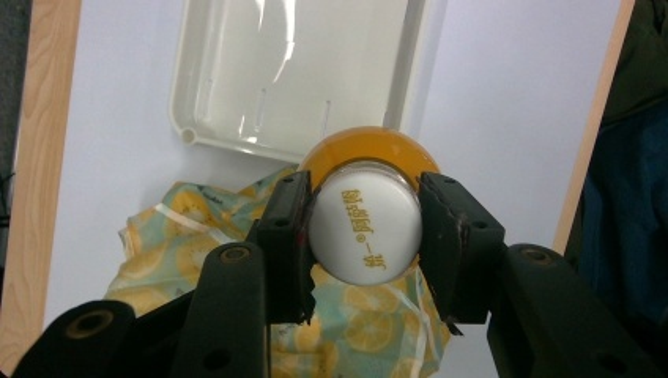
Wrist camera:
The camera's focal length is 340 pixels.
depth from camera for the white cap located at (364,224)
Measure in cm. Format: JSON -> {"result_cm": 9.4}
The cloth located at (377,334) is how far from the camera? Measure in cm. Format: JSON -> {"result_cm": 30.1}
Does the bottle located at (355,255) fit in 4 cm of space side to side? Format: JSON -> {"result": true}
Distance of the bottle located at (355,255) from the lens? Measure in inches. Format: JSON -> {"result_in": 3.8}
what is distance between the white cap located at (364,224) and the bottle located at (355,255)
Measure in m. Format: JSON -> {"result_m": 0.010}
